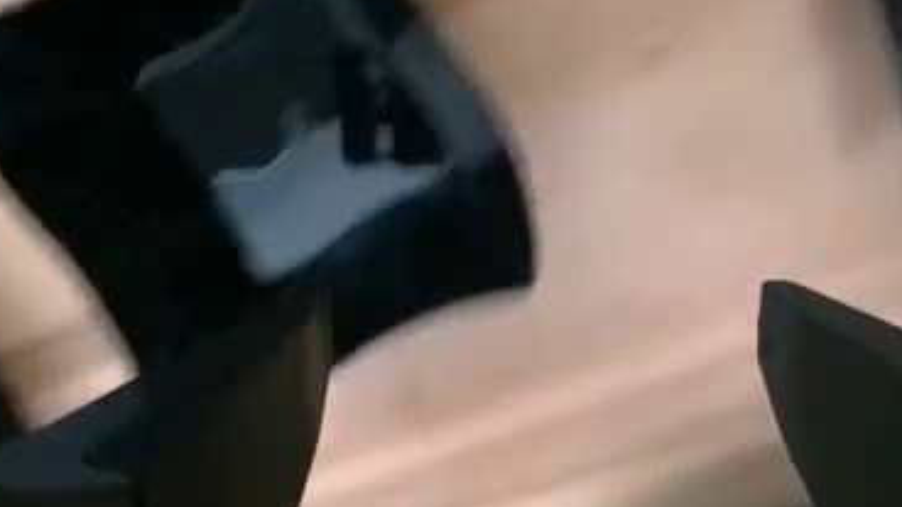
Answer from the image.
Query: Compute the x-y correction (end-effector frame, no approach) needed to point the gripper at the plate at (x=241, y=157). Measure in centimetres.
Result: 6.1 centimetres left, 0.4 centimetres up
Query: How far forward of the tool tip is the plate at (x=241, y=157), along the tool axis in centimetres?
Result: 6.3 centimetres
